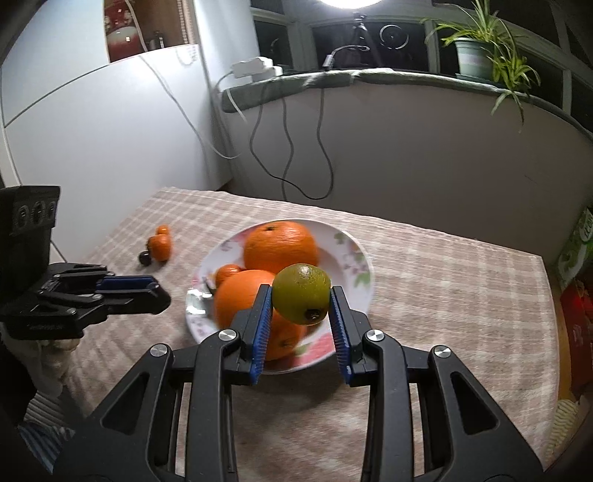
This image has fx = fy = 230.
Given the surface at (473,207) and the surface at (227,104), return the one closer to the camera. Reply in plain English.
Looking at the surface at (473,207) and the surface at (227,104), what sits nearer the lens is the surface at (473,207).
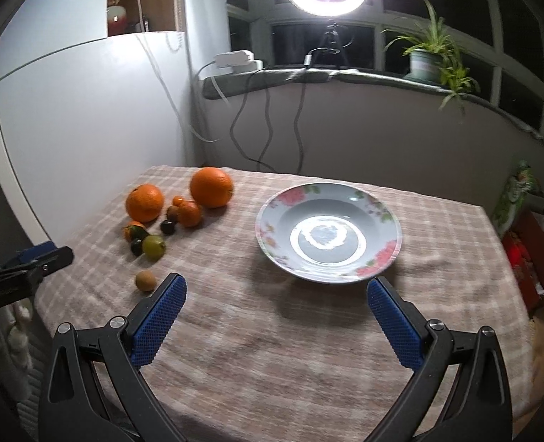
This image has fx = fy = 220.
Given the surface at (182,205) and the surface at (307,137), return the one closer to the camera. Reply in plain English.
Looking at the surface at (182,205) and the surface at (307,137), what sits nearer the lens is the surface at (182,205).
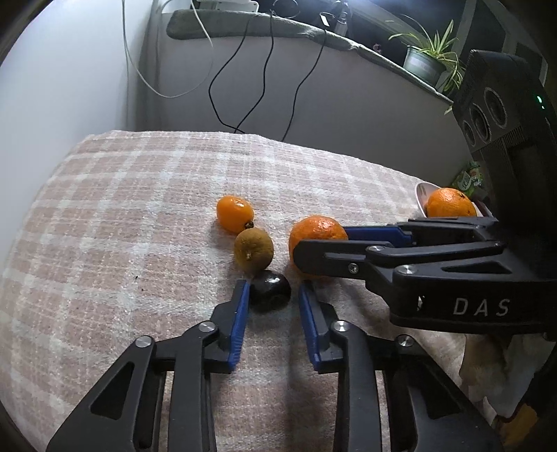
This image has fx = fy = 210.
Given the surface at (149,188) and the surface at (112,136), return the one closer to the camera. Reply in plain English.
Looking at the surface at (149,188) and the surface at (112,136), what sits nearer the lens is the surface at (149,188).
